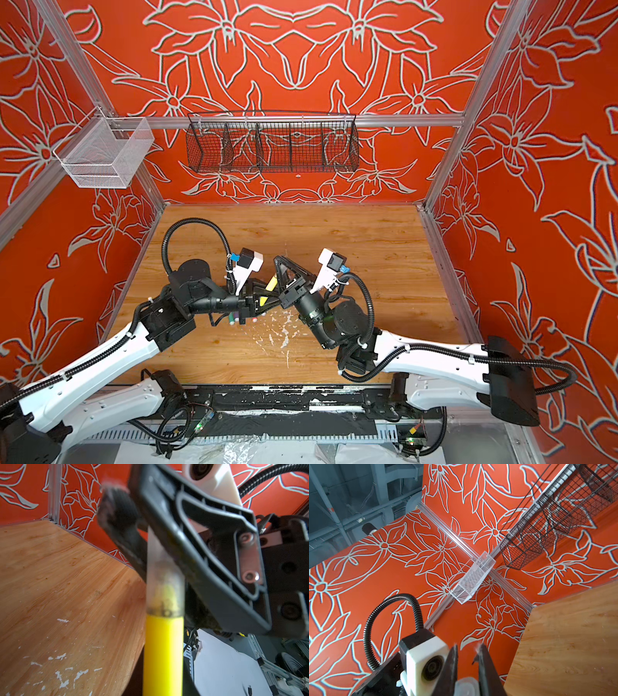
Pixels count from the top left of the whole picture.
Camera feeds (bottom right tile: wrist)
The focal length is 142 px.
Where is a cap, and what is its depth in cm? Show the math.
Pixel: (466, 690)
Endpoints: (454, 689), (479, 689)
Size in pixels = 479 - 454 = 25 px
Physical size ≈ 1.1 cm
Distance = focal length × physical size / size in pixels = 142 × 1.1 / 25 = 6.2 cm
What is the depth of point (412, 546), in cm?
78.9
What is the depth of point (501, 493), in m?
0.588
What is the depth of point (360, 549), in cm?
68.4
